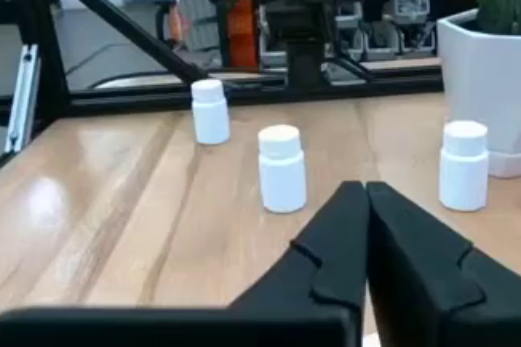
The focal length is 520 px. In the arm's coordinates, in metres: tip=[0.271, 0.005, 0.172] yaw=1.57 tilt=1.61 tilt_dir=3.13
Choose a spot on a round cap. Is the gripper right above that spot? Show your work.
Round cap: pixel (278, 136)
Spot straight below the gripper: below the image
Error right in the image: about -0.044 m
Error up in the image: about 0.317 m
Image right, in the arm's axes = (cos(yaw), sin(yaw)) = (cos(1.57), sin(1.57)) = (0.001, 1.000)
Image up, in the arm's axes = (-sin(yaw), cos(yaw)) = (-1.000, 0.001)
Move = error right * image right + error up * image up = -0.044 * (0.001, 1.000) + 0.317 * (-1.000, 0.001) = (-0.317, -0.044) m
Goal = tip + move = (0.271, 0.005) + (-0.317, -0.044) = (-0.046, -0.039) m
Distance to move = sqrt((-0.317)^2 + (-0.044)^2) = 0.320 m
Lined up (within 0.02 m)? 0.320 >= 0.02, so no
